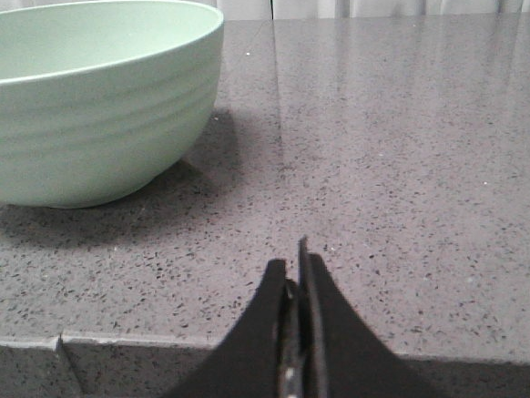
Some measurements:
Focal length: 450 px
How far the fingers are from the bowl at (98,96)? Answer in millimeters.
around 136 millimeters
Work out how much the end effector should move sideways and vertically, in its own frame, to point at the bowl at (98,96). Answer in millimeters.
left: 87 millimeters and up: 31 millimeters
